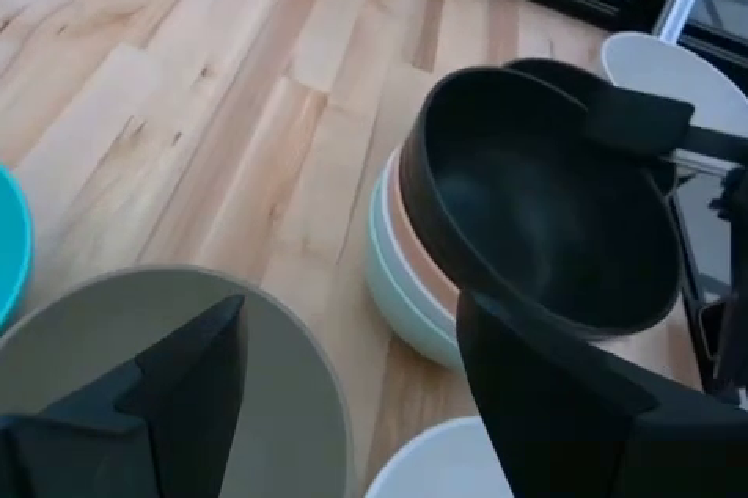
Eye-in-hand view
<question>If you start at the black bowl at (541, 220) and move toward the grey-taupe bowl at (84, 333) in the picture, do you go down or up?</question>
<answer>Down</answer>
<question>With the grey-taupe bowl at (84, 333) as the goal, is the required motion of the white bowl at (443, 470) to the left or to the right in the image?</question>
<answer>Left</answer>
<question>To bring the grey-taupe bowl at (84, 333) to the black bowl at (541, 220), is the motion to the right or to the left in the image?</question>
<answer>Right</answer>
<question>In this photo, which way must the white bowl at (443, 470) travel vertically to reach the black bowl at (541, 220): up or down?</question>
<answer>Up</answer>
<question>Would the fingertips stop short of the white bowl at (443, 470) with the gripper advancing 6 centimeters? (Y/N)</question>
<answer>Y</answer>
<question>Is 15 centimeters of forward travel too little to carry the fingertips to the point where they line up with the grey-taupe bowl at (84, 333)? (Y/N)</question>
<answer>N</answer>
